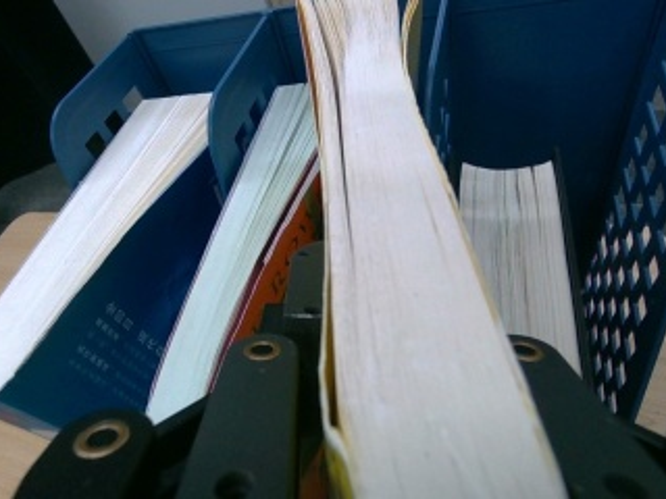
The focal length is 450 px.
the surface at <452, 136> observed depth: 22.9 cm
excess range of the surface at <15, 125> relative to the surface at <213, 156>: 129.6 cm
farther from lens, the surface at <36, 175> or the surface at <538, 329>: the surface at <36, 175>
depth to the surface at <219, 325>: 13.9 cm
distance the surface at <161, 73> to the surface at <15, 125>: 157.7 cm
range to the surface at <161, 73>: 25.6 cm
